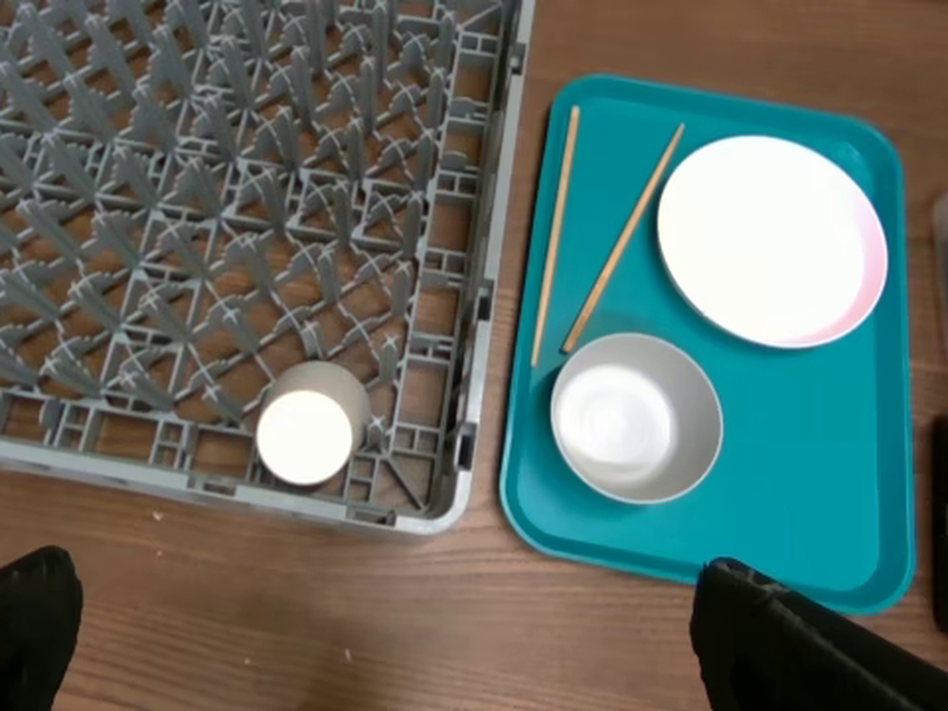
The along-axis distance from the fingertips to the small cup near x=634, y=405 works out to 35.1 cm.
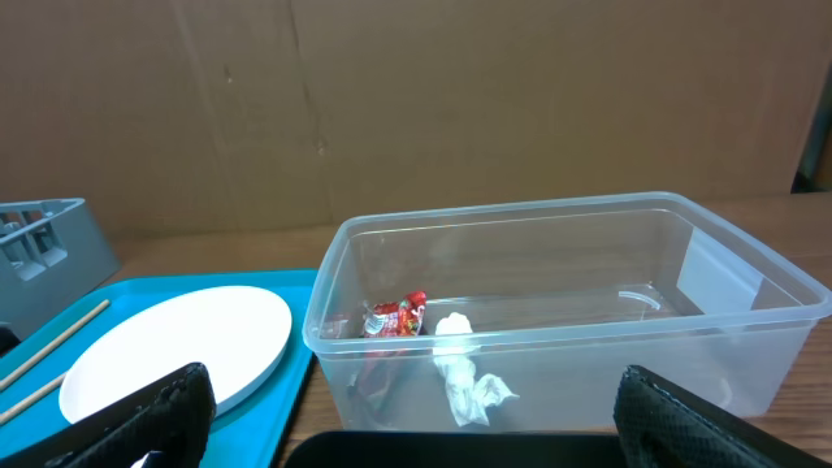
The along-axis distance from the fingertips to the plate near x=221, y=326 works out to 27.3 cm.
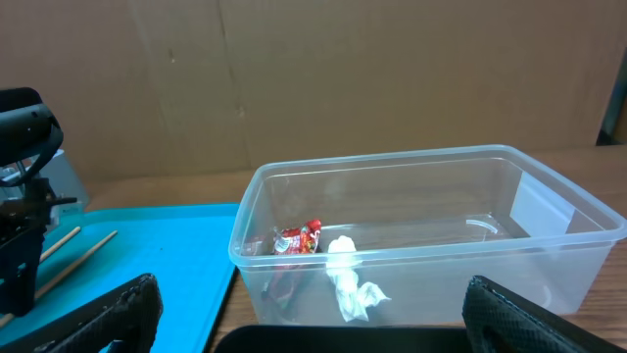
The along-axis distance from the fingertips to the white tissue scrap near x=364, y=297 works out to 13.7 cm.
